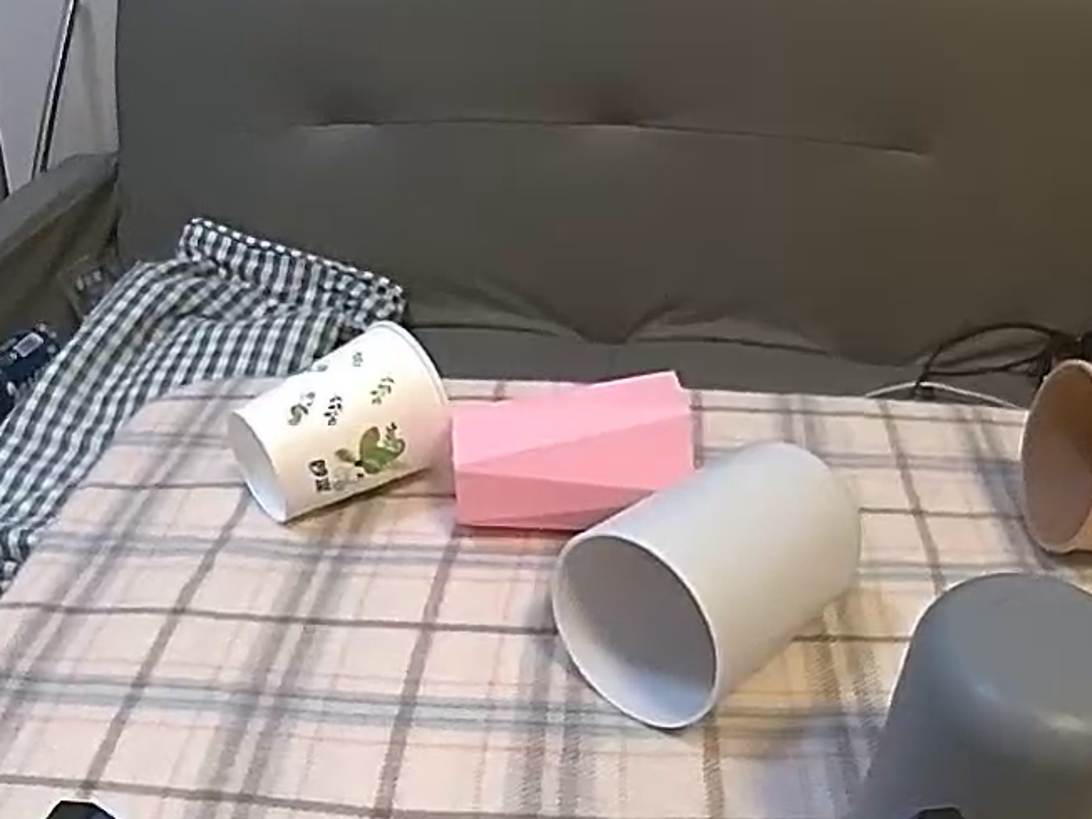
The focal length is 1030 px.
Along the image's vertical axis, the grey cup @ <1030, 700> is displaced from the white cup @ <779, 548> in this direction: down.
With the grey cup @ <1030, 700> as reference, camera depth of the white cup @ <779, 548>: farther.
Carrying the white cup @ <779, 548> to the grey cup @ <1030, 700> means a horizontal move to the right in the frame.
